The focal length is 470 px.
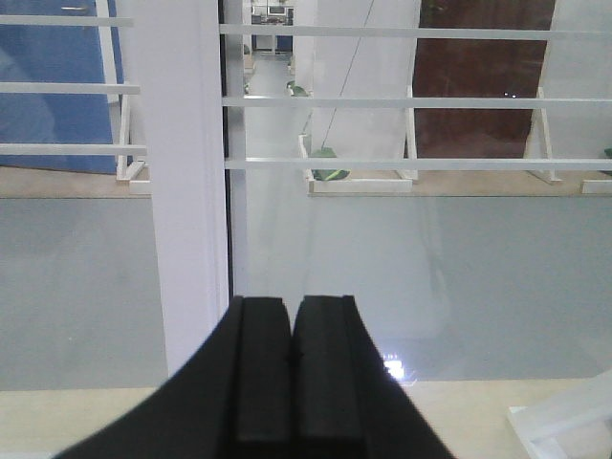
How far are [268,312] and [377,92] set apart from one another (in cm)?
40.6

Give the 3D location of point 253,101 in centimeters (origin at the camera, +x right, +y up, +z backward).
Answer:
(-4.1, 10.8, -47.6)

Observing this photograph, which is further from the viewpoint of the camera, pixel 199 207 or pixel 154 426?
pixel 199 207

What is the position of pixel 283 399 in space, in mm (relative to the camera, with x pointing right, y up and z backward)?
(-2, -32, -79)

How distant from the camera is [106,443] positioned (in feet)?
0.23

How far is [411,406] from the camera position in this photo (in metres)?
0.08

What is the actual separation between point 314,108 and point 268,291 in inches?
13.82

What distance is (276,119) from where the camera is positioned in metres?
0.48

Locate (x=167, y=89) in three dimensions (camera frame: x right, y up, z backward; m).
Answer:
(-0.123, 0.116, -0.459)

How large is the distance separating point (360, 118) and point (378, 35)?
8.4 cm

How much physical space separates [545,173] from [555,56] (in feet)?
0.39

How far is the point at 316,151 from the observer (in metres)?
0.52

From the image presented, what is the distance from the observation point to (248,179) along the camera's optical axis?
50.0 cm

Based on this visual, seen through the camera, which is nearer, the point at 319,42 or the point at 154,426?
the point at 154,426

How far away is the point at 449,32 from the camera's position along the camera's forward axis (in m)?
0.47

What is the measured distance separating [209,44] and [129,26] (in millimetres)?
81

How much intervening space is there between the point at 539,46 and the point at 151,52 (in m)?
0.39

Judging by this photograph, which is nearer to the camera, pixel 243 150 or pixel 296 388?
pixel 296 388

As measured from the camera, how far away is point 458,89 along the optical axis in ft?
1.65

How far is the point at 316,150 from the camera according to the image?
0.52 m

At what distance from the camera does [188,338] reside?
1.799ft
